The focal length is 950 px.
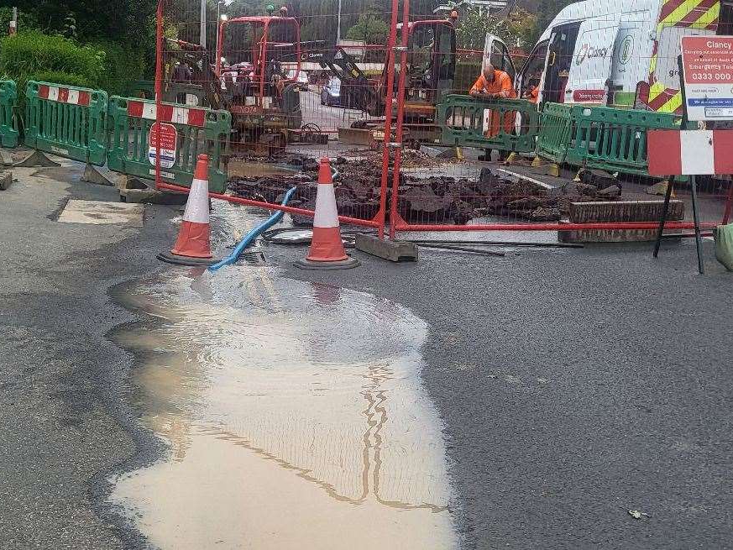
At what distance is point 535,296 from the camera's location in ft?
24.4

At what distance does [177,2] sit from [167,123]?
1920 mm

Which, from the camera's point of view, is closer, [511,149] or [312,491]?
[312,491]

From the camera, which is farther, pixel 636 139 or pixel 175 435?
pixel 636 139

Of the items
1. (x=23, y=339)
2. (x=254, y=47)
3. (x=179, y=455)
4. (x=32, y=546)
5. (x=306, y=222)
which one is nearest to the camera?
(x=32, y=546)

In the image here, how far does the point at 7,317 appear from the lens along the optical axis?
239 inches

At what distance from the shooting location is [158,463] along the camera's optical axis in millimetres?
4004

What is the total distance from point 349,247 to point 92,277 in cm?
273

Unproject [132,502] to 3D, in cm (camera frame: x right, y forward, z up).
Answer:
(-90, 364, -88)

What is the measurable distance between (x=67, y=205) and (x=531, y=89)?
12.7 meters

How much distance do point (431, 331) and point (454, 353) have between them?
537 mm

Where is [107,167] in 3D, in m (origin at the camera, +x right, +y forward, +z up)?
(-3.57, 13.05, 1.48)

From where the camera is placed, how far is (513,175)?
15775 mm

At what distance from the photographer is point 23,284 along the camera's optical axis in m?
7.02

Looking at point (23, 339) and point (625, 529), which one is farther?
point (23, 339)

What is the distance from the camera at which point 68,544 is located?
131 inches

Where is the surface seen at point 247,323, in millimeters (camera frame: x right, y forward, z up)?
(-792, 6277, -323)

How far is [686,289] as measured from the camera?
7.86 m

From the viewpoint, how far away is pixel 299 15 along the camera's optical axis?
13625mm

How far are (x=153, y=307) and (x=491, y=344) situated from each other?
234cm

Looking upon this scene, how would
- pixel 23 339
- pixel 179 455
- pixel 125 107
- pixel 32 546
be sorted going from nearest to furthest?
pixel 32 546 < pixel 179 455 < pixel 23 339 < pixel 125 107

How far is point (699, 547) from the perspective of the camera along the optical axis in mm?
3491

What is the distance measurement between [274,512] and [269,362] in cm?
192
